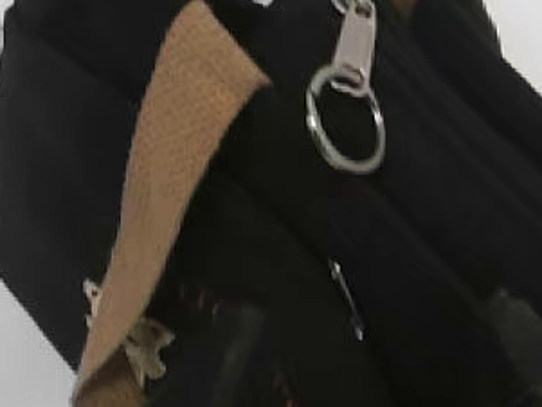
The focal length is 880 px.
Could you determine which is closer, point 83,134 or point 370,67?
point 370,67

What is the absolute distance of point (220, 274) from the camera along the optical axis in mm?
212

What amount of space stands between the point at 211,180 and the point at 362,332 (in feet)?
0.163

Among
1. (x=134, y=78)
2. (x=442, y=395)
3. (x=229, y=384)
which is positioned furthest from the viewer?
(x=134, y=78)

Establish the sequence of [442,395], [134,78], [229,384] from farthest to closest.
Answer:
1. [134,78]
2. [442,395]
3. [229,384]

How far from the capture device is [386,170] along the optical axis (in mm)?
200

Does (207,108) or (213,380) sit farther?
(207,108)

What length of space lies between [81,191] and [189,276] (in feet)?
0.161

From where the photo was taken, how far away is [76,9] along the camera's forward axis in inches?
8.54

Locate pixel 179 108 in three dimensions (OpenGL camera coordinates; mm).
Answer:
(-20, 21, -201)

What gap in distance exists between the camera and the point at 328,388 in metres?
0.199

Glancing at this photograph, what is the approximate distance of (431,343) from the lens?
0.632ft

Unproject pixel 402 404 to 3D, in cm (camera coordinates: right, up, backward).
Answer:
(3.0, -4.5, -19.8)

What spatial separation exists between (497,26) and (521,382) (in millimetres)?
391

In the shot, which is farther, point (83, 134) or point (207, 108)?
point (83, 134)

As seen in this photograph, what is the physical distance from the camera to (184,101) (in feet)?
0.655

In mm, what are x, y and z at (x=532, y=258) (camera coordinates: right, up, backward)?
(57, -12, -189)

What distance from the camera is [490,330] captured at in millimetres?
107

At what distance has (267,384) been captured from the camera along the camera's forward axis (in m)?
0.110

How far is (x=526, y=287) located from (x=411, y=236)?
0.028 metres

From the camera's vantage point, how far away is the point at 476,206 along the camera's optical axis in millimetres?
193

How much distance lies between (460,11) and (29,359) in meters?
0.227
